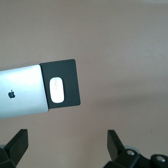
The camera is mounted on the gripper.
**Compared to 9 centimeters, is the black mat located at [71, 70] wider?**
Yes

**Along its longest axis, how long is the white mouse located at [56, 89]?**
~11 centimeters

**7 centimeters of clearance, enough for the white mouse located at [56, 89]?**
Yes

